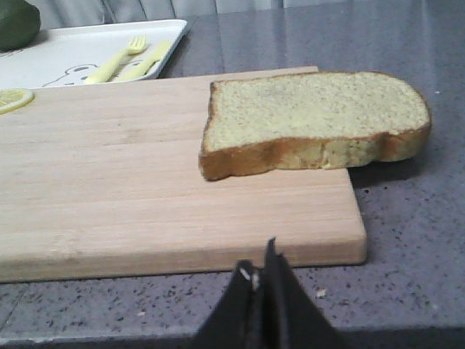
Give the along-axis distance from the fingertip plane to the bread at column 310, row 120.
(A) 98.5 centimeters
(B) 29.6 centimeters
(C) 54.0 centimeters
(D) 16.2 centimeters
D

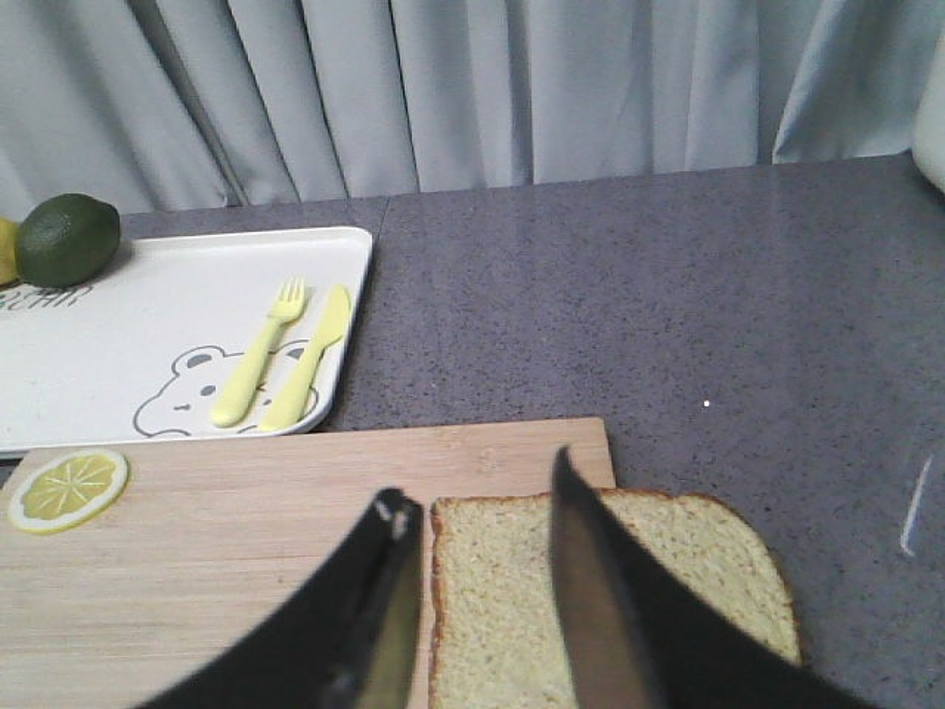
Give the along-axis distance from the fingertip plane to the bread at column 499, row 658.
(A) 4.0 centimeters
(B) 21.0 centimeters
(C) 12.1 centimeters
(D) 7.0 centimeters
C

